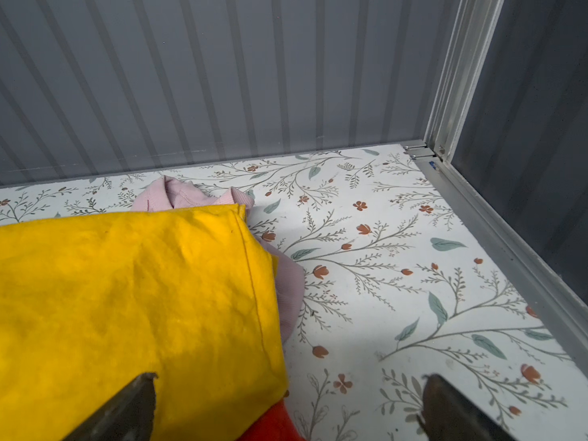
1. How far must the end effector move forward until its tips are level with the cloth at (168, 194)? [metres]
The axial distance from the jaws to the cloth at (168, 194) is 0.283m.
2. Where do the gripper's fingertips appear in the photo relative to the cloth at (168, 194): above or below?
In the photo, the gripper's fingertips are below the cloth at (168, 194).
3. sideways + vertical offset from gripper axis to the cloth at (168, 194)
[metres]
The alignment correction needed for the cloth at (168, 194) in the gripper's frame is 0.157m to the left and 0.030m down.
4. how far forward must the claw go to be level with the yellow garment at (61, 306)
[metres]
Along the gripper's pointing direction, the yellow garment at (61, 306) lies ahead of the fingertips by 0.023m.
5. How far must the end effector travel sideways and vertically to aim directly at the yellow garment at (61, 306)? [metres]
The alignment correction needed for the yellow garment at (61, 306) in the end effector's frame is 0.089m to the left and 0.016m up.
